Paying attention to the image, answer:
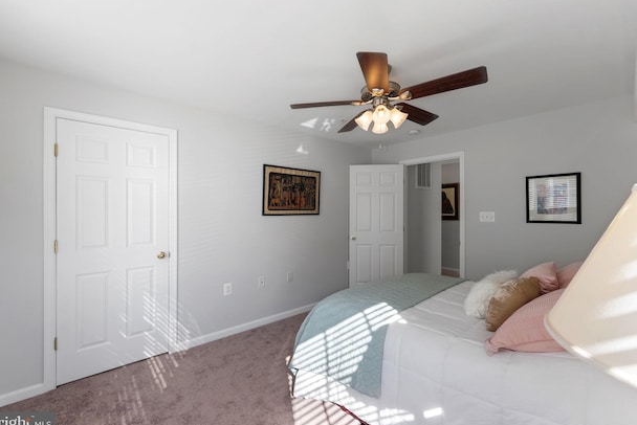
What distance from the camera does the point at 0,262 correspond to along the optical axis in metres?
2.00

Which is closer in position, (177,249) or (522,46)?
(522,46)

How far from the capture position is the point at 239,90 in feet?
8.30

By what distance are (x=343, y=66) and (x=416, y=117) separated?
0.68 metres

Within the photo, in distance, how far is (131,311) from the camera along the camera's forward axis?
2566 millimetres

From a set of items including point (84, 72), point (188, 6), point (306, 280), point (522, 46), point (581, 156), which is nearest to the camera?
point (188, 6)

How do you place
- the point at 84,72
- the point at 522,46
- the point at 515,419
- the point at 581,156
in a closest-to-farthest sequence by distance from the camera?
the point at 515,419 → the point at 522,46 → the point at 84,72 → the point at 581,156

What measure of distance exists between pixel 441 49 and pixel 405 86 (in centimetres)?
52

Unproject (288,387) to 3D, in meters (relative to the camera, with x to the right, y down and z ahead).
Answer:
(-0.22, 1.32, 2.20)

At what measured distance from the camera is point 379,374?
172 cm

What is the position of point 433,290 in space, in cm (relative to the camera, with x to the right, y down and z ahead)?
(94, 64, 239)

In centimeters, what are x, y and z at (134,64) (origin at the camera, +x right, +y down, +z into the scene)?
(-132, -106, 209)

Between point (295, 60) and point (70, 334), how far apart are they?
2.70 meters

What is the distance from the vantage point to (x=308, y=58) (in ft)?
6.55

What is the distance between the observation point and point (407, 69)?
83.5 inches

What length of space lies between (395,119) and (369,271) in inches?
107

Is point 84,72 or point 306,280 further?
point 306,280

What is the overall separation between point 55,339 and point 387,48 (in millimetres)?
3182

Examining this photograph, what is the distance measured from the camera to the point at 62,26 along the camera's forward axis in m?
1.68

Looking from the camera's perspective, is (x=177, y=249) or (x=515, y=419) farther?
(x=177, y=249)

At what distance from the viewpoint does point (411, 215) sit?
4965 millimetres

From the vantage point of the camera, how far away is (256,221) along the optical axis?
11.1 ft

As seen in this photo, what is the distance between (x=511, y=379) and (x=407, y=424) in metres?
0.63
